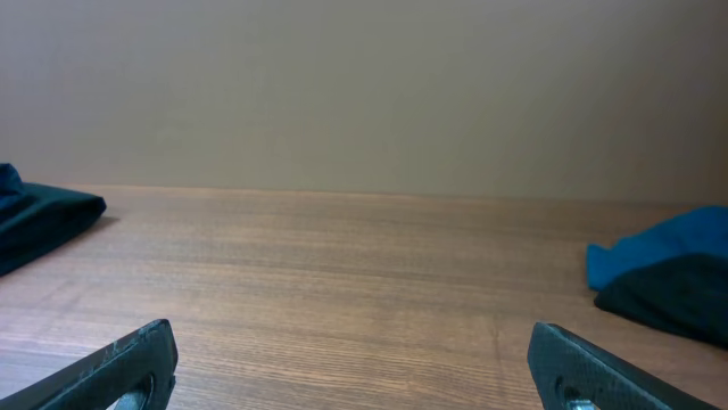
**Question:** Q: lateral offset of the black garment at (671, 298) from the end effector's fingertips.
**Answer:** 0.288 meters right

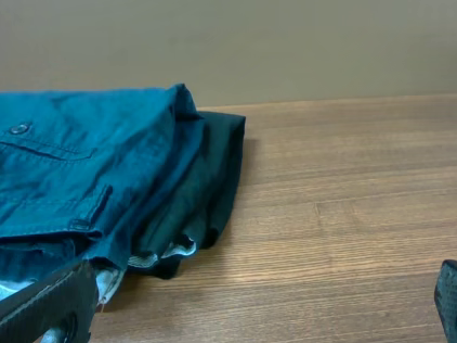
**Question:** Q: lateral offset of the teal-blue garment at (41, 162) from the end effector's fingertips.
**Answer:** 0.187 meters left

